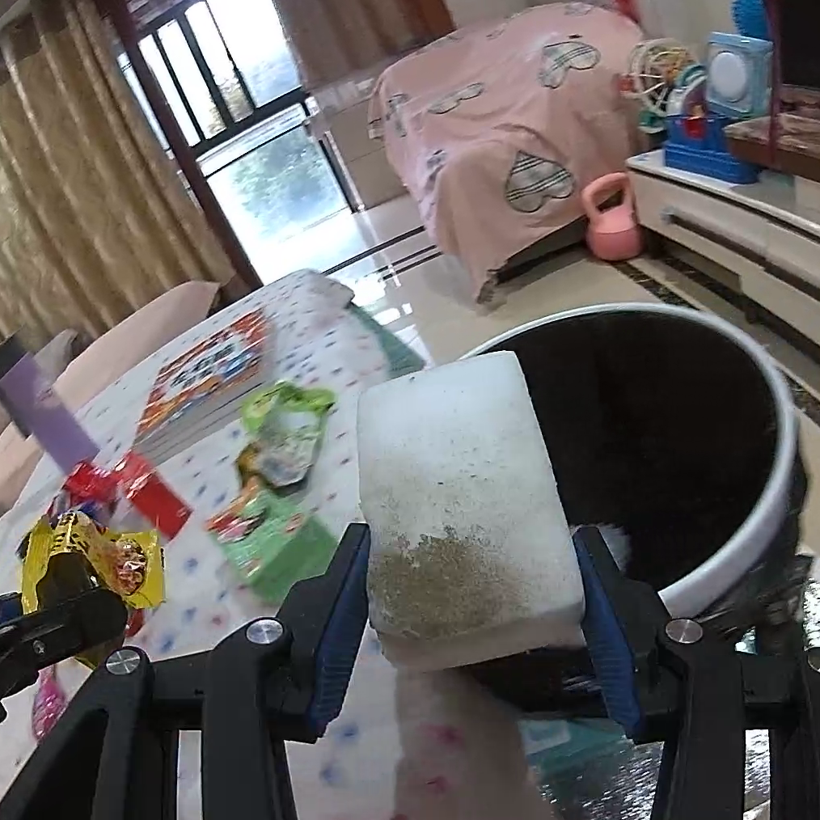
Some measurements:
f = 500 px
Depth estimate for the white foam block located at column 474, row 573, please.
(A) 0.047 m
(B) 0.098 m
B

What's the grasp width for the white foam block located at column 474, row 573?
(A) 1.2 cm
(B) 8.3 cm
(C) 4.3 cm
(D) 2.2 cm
C

